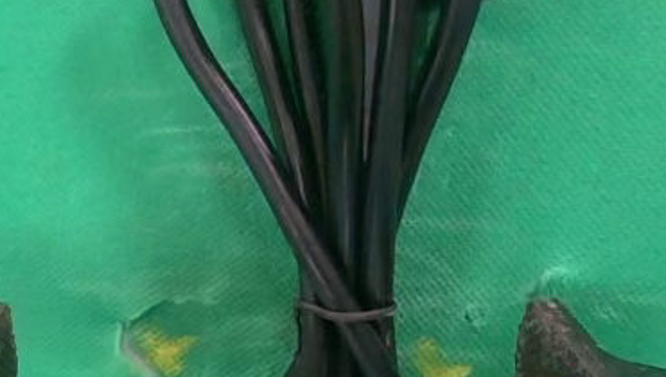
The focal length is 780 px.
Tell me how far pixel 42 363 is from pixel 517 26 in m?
0.141

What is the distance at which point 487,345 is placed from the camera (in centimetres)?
19.1

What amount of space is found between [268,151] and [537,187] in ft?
0.216

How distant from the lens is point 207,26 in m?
0.184

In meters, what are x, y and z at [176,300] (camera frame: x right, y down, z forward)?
(-0.039, 0.028, 0.191)

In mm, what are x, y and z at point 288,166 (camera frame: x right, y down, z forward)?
(-10, -5, 172)

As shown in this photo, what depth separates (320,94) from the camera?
168 millimetres

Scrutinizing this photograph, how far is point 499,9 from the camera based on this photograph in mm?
187

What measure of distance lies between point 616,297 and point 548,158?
3.6 centimetres

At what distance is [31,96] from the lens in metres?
0.192

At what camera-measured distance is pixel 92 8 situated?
0.188 meters

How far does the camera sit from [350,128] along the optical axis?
6.39 inches

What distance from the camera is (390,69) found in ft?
0.515

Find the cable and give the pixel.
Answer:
(349, 205)

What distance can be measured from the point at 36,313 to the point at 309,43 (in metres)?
0.097
